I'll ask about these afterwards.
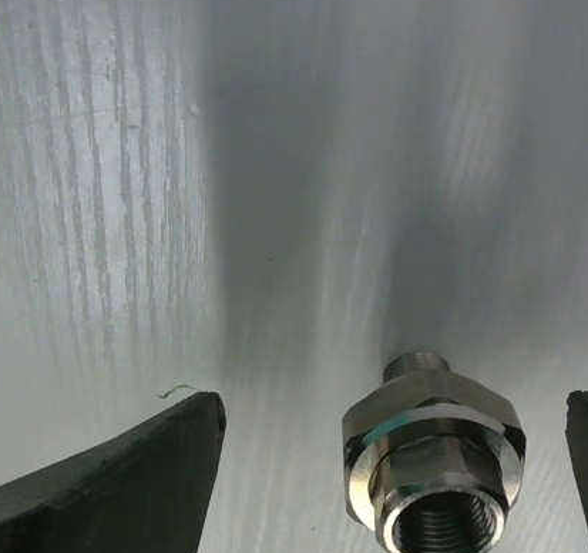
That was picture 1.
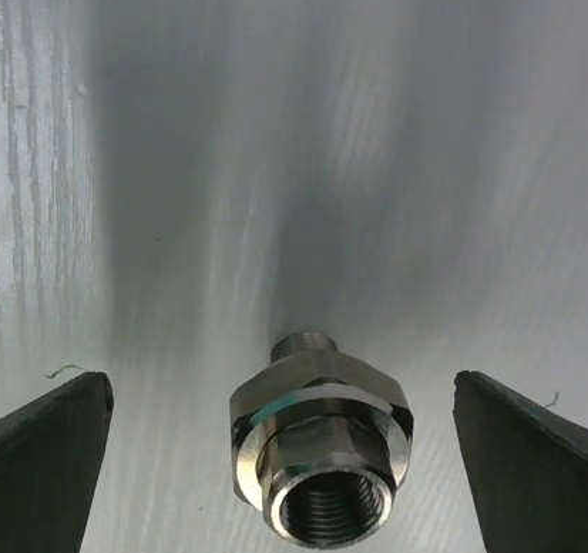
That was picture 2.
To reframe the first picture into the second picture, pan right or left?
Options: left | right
right
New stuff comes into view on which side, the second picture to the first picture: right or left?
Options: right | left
left
